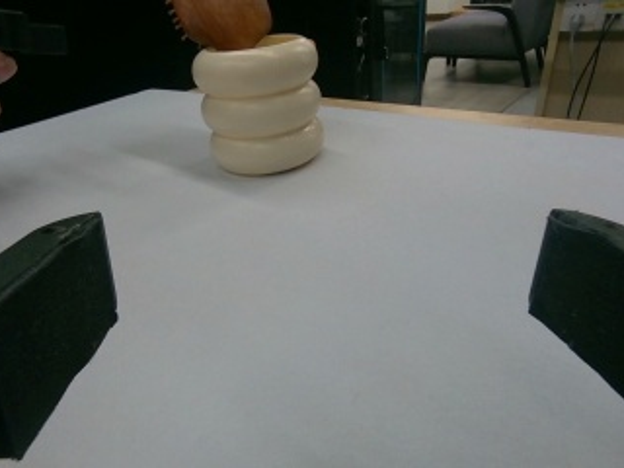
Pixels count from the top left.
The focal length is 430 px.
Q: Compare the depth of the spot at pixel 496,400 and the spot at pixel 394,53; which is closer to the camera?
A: the spot at pixel 496,400
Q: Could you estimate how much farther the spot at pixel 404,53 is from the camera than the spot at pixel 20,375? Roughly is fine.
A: ~1.9 metres
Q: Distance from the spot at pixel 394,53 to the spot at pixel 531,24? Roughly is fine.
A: ~1.8 metres
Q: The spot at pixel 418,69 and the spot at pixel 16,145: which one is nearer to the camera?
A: the spot at pixel 16,145
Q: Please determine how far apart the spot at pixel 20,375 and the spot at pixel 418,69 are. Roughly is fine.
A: ~2.3 metres
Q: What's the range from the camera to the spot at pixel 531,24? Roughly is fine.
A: ~3.0 metres
